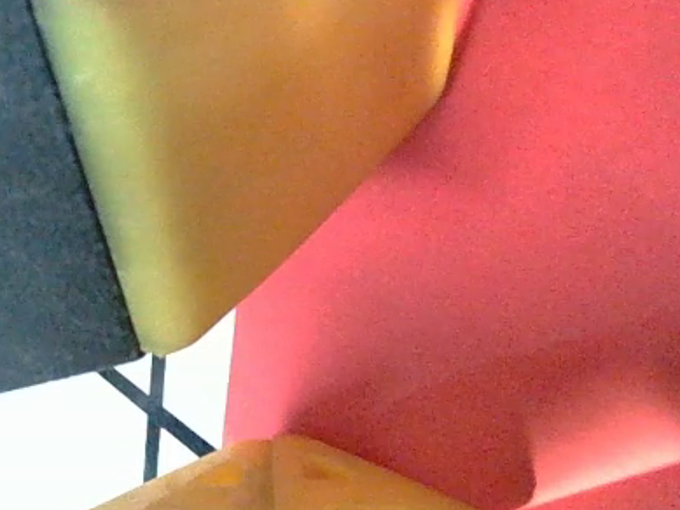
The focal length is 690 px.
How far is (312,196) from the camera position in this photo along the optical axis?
0.201 feet

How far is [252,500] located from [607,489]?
3.5cm

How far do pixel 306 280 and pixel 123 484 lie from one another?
69 millimetres

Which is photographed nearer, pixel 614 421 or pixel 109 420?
pixel 614 421

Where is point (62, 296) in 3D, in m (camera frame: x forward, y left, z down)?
(0.053, 0.022, 0.003)

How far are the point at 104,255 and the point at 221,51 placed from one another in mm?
18

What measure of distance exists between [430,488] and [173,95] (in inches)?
2.33

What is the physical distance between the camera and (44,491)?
6.12 inches

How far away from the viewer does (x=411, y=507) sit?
0.073 meters

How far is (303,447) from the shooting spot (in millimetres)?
86

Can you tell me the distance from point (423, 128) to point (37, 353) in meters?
0.044

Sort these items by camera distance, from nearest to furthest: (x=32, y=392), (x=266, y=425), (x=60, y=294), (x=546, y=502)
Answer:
(x=60, y=294) → (x=546, y=502) → (x=266, y=425) → (x=32, y=392)

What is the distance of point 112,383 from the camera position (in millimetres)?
126

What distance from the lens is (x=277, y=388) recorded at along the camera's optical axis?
3.80 inches

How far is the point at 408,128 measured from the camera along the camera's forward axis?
0.069 metres

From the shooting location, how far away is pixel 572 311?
0.223 feet

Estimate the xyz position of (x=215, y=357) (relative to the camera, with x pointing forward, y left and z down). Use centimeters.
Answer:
(10.4, 1.9, 1.6)

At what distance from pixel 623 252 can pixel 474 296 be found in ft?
0.051

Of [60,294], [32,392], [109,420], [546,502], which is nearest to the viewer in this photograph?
[60,294]

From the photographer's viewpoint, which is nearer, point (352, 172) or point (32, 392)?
point (352, 172)

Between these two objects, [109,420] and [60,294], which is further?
[109,420]

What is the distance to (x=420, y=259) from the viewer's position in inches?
3.06

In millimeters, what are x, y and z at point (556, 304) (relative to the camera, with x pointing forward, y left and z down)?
(69, -20, 5)
